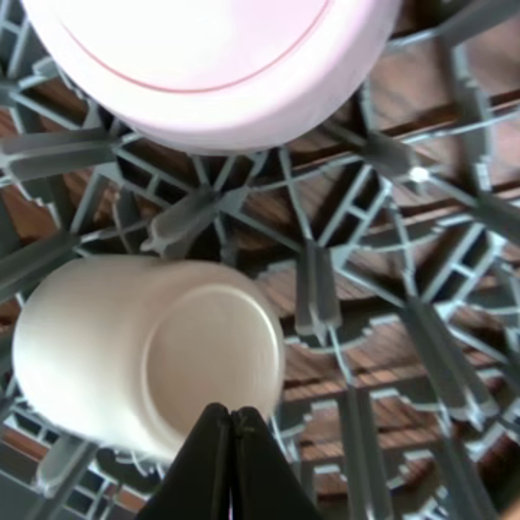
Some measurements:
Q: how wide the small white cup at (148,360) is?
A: 65 mm
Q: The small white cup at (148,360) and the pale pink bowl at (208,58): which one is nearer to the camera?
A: the pale pink bowl
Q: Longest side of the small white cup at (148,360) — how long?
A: 99 mm
